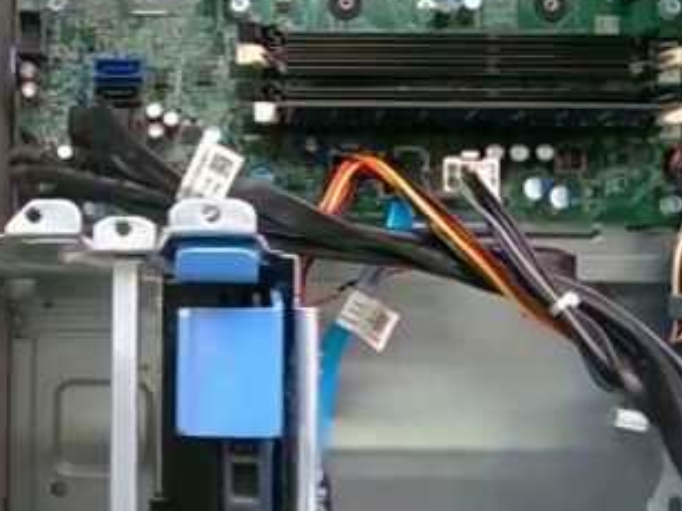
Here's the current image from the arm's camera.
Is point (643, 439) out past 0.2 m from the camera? Yes
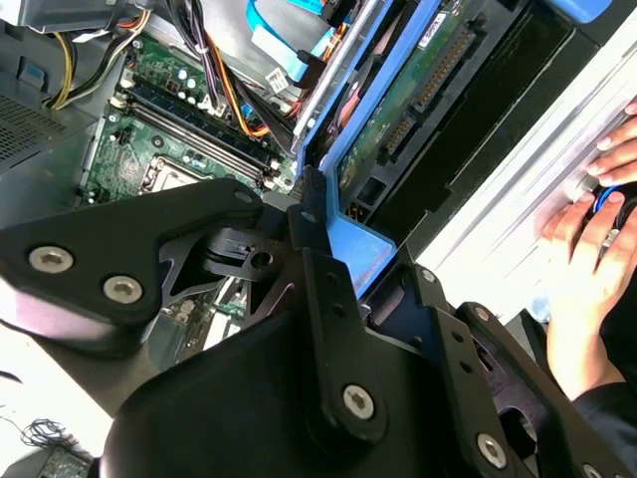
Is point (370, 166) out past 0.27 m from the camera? No
